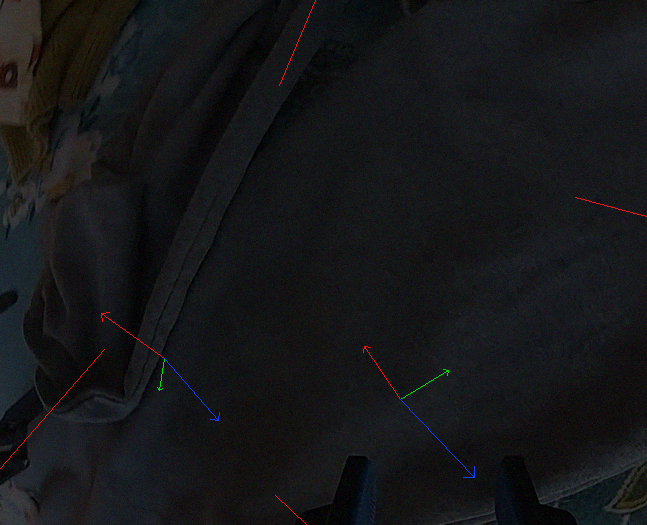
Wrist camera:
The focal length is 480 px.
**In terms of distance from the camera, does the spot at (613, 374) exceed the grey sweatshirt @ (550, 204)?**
No

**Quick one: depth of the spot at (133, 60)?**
Approx. 29.0 centimetres

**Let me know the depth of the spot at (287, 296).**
Approx. 20.9 centimetres

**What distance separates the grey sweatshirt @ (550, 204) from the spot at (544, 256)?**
Approx. 1.9 centimetres

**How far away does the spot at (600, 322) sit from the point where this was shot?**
Approx. 14.1 centimetres

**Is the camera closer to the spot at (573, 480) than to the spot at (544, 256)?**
Yes

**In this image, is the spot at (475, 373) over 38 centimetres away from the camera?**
No

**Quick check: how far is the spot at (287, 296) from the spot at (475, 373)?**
Approx. 8.9 centimetres

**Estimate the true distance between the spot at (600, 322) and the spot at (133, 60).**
Approx. 31.5 centimetres

